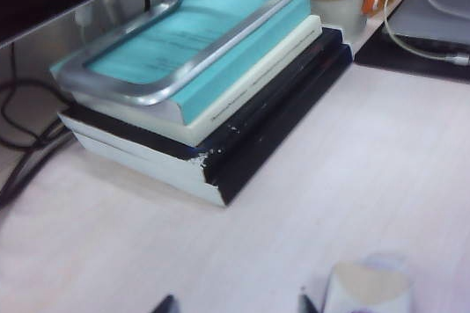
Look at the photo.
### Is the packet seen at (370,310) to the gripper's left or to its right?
right

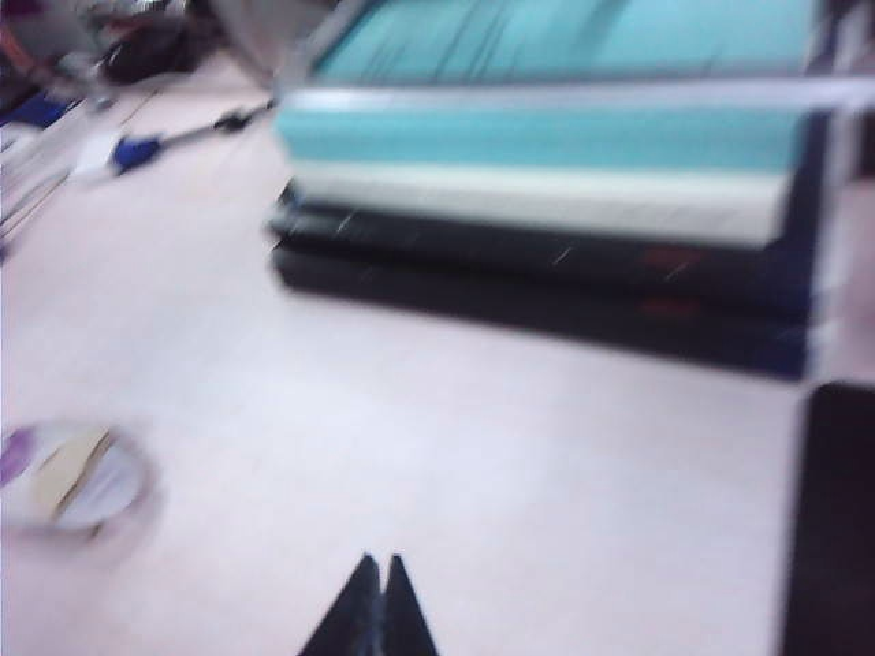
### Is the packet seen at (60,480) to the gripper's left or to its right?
left

